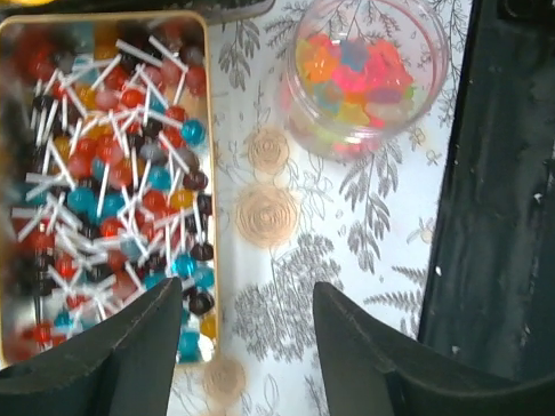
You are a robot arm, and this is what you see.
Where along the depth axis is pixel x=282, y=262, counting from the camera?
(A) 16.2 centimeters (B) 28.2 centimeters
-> (B)
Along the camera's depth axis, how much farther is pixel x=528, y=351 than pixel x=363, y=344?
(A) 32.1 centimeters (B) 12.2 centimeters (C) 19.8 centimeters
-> (C)
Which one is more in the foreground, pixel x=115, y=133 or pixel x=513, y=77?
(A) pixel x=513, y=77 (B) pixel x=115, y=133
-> (B)
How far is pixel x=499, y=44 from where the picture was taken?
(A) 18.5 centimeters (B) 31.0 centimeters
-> (B)
